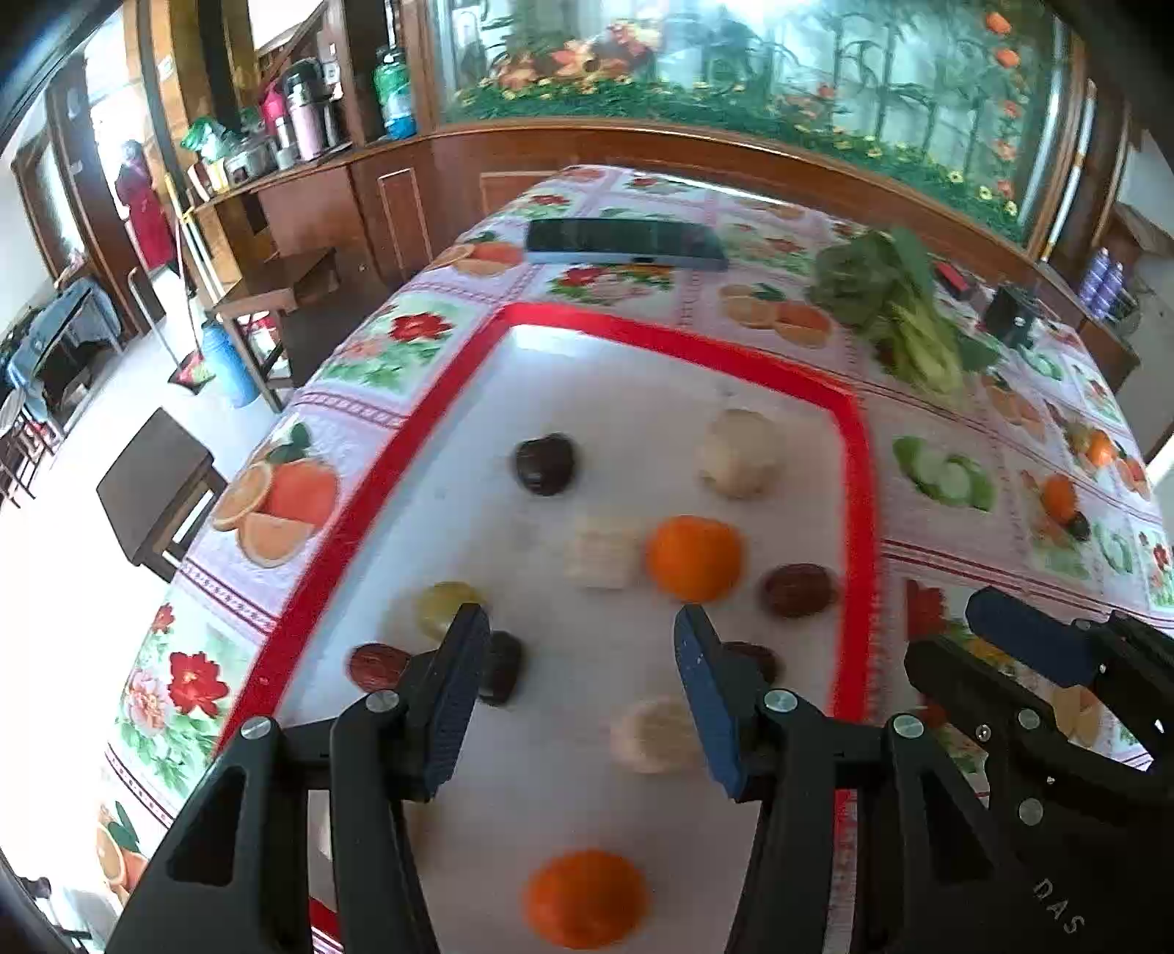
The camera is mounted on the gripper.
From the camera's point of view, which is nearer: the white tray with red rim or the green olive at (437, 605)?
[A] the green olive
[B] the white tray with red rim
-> [A] the green olive
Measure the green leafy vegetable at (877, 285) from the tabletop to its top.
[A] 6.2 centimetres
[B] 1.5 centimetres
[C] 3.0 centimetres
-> [A] 6.2 centimetres
